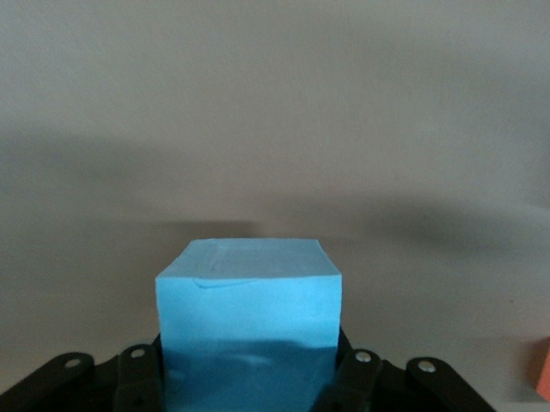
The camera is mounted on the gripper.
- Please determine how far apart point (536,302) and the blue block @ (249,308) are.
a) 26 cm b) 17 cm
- a)
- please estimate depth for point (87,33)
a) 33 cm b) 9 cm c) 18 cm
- c)
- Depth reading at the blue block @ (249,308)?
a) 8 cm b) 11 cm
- b)
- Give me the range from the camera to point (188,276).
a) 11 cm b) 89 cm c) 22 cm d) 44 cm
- a)
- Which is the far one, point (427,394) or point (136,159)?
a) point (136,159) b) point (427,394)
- a)
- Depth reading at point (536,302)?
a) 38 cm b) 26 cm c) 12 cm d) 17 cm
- b)
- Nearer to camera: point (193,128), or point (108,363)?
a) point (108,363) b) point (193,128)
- a)
